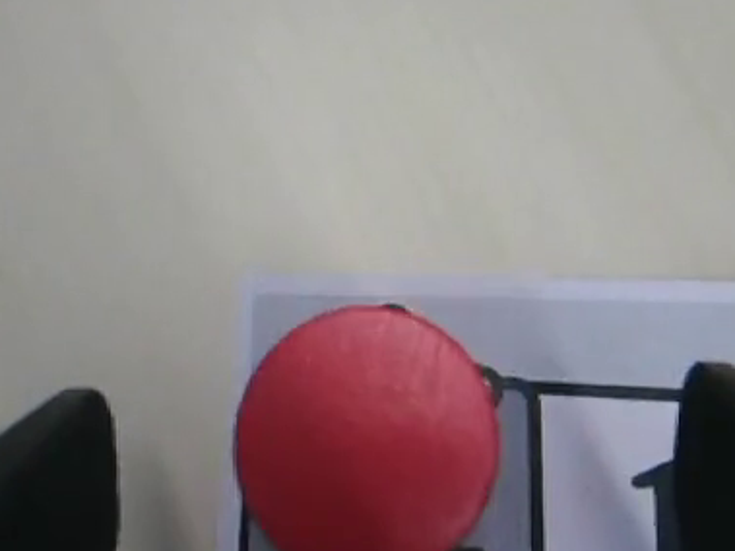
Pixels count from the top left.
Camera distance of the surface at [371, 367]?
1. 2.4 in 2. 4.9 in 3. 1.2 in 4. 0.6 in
2.
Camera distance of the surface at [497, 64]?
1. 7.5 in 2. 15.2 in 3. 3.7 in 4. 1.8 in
1.
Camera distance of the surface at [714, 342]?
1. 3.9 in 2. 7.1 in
2.
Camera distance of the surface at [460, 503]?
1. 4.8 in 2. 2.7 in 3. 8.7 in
1.
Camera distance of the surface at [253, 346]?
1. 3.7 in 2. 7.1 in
2.
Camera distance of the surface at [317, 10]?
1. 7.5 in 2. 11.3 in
1.
